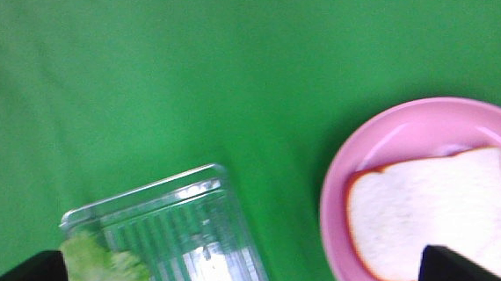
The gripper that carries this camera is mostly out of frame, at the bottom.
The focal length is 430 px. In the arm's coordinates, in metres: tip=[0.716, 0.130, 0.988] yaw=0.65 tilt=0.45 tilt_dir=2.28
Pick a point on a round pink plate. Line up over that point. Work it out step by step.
Round pink plate: at (439, 126)
Going straight down, the gripper lands at: (245, 226)
Error right in the image ≈ 0.161 m
Error up in the image ≈ 0.086 m
Image right, in the arm's axes = (cos(yaw), sin(yaw)) = (cos(0.65), sin(0.65)) = (0.796, 0.605)
Image up, in the arm's axes = (-sin(yaw), cos(yaw)) = (-0.605, 0.796)
Move = error right × image right + error up × image up = 0.161 × (0.796, 0.605) + 0.086 × (-0.605, 0.796) = (0.076, 0.166) m
Target = tip + move = (0.716, 0.130) + (0.076, 0.166) = (0.792, 0.296) m
Length of the move = √(0.076² + 0.166²) = 0.183 m
Lined up before the move (within 0.02 m)? 0.183 ≥ 0.02, so no
